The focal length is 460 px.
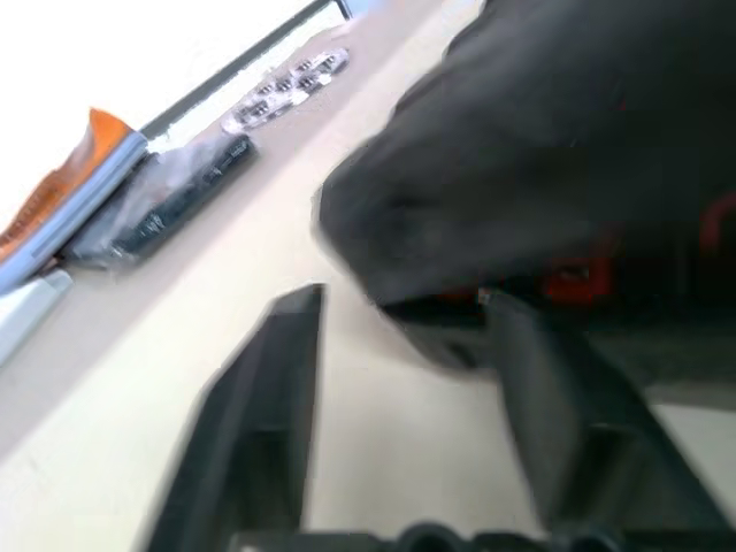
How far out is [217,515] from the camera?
6.4 cm

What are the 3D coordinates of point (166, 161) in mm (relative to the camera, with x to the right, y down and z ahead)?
(-203, -118, 461)

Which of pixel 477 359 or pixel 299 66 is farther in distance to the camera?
pixel 299 66

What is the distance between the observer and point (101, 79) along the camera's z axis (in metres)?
0.795

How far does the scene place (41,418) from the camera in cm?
24.6

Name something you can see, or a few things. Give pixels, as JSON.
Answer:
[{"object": "case", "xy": [552, 173]}]

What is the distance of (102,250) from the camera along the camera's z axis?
14.86 inches

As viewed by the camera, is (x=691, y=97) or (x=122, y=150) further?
(x=122, y=150)

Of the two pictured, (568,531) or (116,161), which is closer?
(568,531)

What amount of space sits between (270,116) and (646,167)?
0.505 meters

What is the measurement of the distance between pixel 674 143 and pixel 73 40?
3.132 feet

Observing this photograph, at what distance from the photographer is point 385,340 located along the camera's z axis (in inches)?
6.36

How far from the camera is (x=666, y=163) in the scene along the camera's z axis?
8.6 cm

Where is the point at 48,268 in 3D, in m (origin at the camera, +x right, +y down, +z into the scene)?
(-0.321, -0.010, 0.457)

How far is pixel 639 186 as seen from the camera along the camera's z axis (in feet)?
0.291

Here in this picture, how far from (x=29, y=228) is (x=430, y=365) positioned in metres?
0.480

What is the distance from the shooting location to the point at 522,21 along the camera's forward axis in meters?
0.119

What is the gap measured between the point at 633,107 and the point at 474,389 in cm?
8.1
